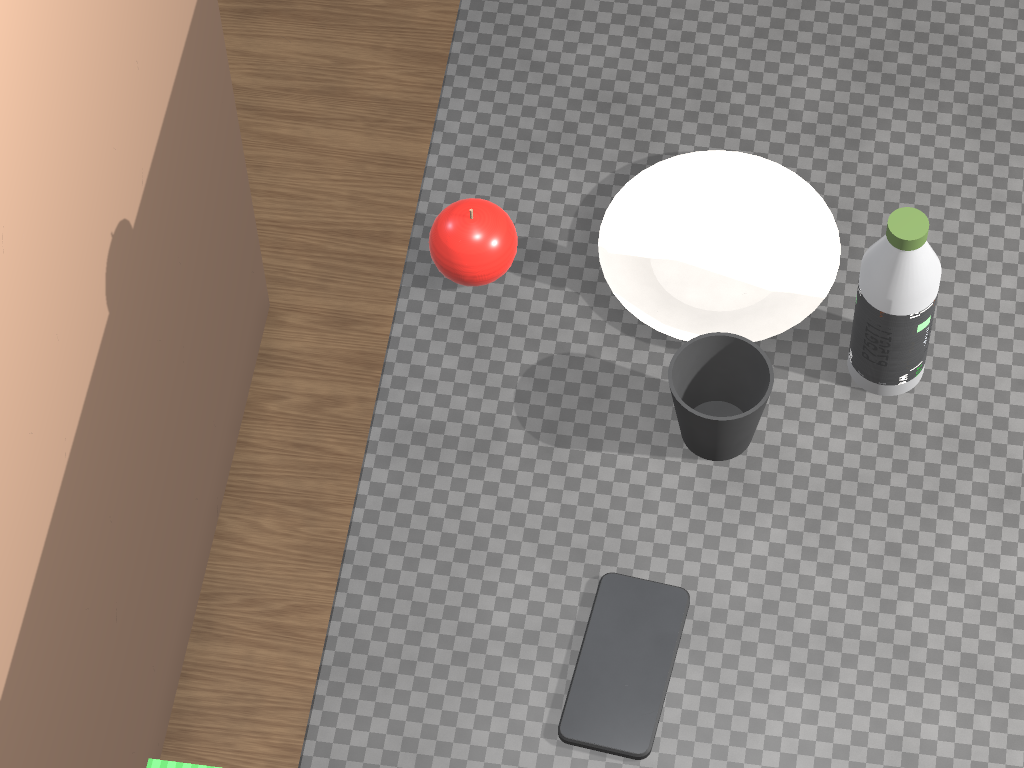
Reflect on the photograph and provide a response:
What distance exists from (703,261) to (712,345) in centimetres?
13.8

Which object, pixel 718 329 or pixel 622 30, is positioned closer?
pixel 718 329

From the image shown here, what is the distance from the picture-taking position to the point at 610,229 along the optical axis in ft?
7.164

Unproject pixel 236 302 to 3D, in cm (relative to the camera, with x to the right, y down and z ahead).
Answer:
(-29.2, -8.6, 289.2)

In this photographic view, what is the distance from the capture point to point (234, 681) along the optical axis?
281.4 centimetres

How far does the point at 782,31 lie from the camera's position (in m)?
2.313

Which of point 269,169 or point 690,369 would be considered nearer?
point 690,369

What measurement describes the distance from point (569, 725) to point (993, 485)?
38.0 centimetres

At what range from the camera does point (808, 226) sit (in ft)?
7.168

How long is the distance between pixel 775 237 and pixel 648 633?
37.7 cm

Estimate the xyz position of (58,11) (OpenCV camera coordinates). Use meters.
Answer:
(-0.351, -0.288, 2.108)

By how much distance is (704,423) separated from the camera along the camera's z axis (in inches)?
79.53

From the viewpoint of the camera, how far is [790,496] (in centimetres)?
206.1

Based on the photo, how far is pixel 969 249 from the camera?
2183 millimetres

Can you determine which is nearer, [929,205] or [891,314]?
[891,314]

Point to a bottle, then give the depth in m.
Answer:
(895,307), 2.009 m

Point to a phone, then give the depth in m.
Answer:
[624,666], 1.976 m

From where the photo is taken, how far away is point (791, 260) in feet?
7.135

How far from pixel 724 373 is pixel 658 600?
7.55 inches
